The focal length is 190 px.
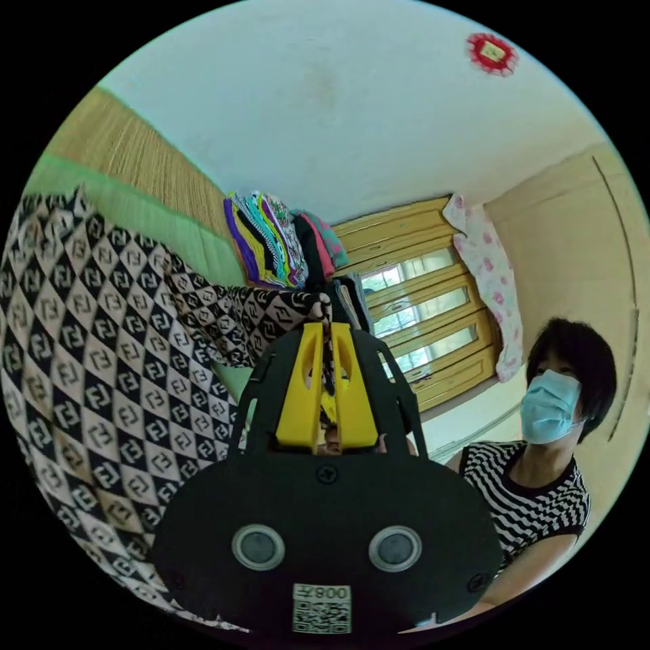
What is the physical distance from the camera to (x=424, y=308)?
171.3 centimetres

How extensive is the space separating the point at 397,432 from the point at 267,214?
87.4 cm

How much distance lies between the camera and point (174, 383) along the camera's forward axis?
256 mm

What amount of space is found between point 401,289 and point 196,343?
1682 millimetres

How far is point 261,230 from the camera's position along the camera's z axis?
689 mm

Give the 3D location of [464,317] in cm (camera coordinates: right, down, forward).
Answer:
(141.9, -14.2, 172.2)

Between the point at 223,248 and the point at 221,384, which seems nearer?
the point at 221,384

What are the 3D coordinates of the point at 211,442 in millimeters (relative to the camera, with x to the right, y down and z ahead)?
(-222, 207, 278)

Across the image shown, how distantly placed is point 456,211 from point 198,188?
2177 mm

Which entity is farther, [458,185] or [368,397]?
[458,185]

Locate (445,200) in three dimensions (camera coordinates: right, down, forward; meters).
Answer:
(1.231, -1.389, 1.514)

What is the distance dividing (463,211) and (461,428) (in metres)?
2.440

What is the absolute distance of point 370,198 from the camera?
4.312 ft

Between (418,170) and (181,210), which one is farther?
(418,170)

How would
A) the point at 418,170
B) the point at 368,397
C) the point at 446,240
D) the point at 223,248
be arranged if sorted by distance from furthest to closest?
the point at 446,240
the point at 418,170
the point at 223,248
the point at 368,397

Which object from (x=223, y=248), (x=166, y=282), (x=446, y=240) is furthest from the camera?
(x=446, y=240)

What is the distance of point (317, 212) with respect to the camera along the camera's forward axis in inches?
50.60

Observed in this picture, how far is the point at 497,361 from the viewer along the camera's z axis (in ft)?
5.681

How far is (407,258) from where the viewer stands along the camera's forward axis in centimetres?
160.3

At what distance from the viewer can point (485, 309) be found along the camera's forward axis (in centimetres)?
168.9

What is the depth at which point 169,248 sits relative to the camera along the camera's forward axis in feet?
1.057

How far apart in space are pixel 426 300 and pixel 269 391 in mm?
1900
